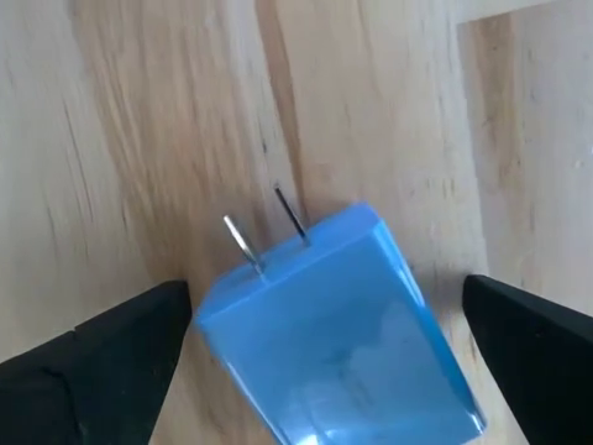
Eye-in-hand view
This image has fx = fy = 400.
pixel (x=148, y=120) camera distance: 3.4 inches
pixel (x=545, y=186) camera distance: 3.5 inches
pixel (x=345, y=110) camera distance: 3.4 inches
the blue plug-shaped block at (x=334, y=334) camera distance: 2.9 inches
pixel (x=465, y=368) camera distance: 3.9 inches
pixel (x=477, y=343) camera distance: 3.7 inches
